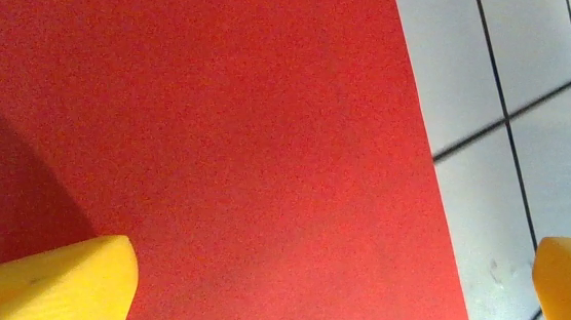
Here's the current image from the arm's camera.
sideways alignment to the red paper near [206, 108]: 3 centimeters left.
